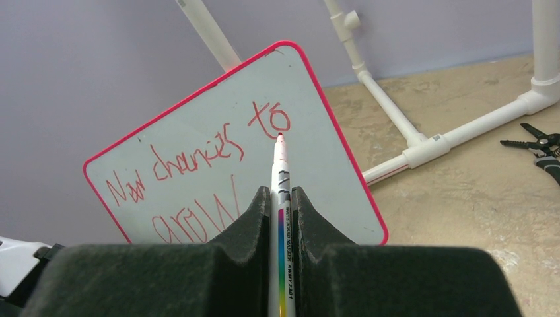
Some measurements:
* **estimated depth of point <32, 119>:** 24.4 in
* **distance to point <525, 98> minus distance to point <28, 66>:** -7.3 in
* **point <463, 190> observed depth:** 16.2 in
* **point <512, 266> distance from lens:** 12.5 in
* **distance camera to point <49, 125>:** 25.3 in
